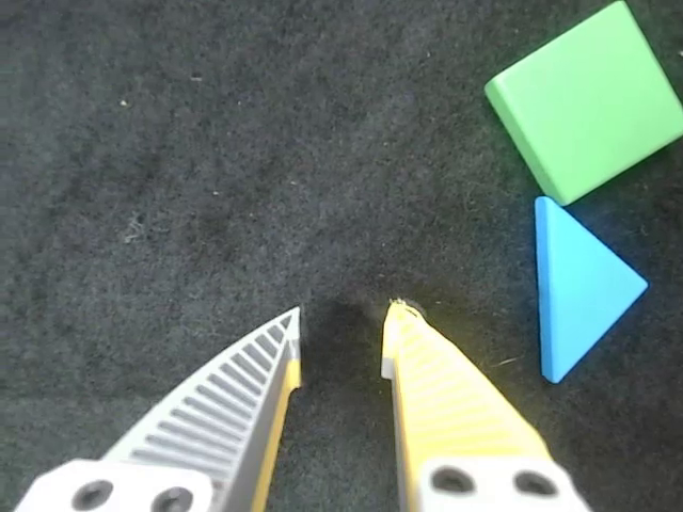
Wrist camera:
Question: What is the distance between the table at (160,160) and the point at (330,206), measured point to point?
Options: 4.6 cm | 2.6 cm
Answer: 4.6 cm

Question: What is the distance between the point at (227,64) and the point at (393,360), measured point to point?
Options: 4.5 cm | 8.4 cm
Answer: 8.4 cm

Question: What is the distance between the point at (422,219) and the point at (291,61), measured point to point?
Options: 11.4 cm | 2.4 cm | 5.2 cm | 1.1 cm
Answer: 5.2 cm

Question: What is the distance between the point at (415,460) and the point at (637,207), measured point to point?
Options: 9.0 cm | 5.1 cm
Answer: 9.0 cm

Question: Where along the depth axis is the table at (160,160), counting from the camera?
Options: 33.5 cm | 20.7 cm | 7.9 cm | 12.8 cm
Answer: 12.8 cm

Question: Report the depth value at the point at (422,219).
Options: 3.1 cm | 12.6 cm | 6.3 cm | 1.5 cm
Answer: 12.6 cm

